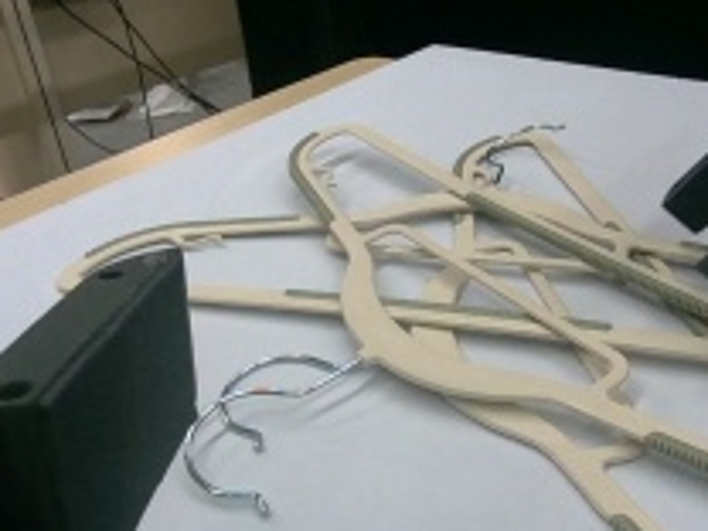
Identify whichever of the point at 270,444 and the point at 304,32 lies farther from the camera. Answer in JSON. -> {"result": "point at 304,32"}
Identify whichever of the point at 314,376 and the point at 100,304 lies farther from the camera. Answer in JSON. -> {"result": "point at 314,376"}
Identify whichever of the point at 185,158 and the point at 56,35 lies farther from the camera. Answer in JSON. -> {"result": "point at 56,35"}
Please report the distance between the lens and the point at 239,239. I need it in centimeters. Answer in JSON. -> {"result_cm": 42.2}
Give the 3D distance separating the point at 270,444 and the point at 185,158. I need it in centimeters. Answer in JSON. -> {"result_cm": 30.6}
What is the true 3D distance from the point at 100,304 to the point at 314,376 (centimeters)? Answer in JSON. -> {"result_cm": 23.2}
